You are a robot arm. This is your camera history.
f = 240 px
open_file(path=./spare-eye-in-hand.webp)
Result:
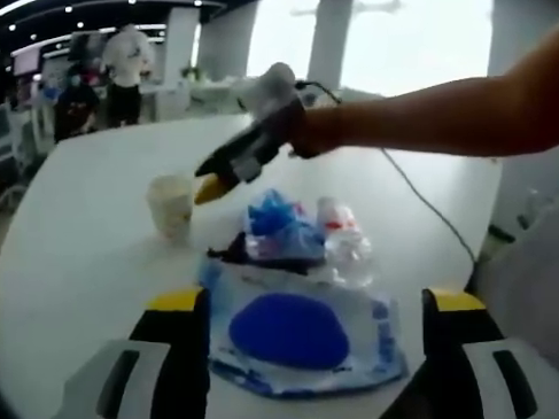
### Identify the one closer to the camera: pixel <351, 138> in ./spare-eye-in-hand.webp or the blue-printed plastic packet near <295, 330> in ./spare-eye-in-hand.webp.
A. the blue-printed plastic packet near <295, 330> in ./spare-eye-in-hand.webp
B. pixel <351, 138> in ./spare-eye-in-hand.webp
A

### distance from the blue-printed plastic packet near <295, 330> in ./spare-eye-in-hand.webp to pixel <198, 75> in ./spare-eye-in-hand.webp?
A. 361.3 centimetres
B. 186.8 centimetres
A

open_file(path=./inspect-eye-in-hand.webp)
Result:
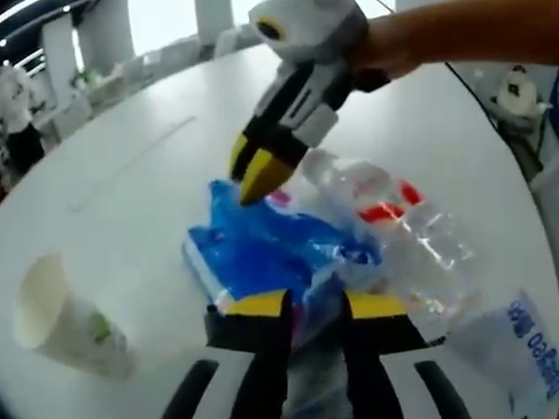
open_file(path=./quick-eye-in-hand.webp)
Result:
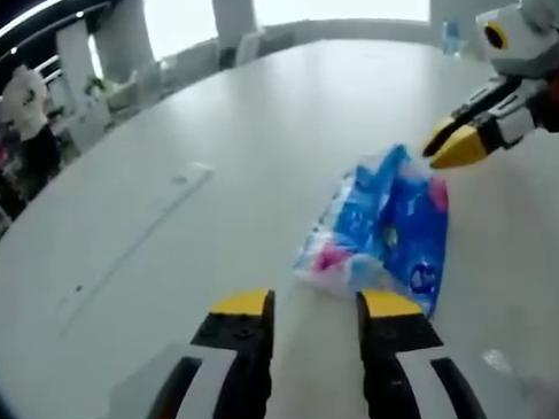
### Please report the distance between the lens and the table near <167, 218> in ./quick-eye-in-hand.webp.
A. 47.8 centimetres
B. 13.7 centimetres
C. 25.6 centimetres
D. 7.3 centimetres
C

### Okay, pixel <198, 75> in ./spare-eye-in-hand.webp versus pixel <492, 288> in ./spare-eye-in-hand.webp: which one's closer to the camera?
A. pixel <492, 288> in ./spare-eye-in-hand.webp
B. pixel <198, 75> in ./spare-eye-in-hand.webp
A

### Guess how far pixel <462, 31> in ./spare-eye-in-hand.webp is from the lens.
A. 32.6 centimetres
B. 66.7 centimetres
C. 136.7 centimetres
C

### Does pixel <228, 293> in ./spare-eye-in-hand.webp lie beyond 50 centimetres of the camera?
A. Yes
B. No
B

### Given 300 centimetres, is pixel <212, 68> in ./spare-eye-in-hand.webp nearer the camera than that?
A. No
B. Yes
A

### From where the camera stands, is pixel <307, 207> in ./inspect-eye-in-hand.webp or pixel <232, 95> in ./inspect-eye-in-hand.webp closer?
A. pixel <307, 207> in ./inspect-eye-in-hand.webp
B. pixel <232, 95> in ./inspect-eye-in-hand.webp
A

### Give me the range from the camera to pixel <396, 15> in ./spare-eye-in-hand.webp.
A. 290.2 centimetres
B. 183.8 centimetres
B

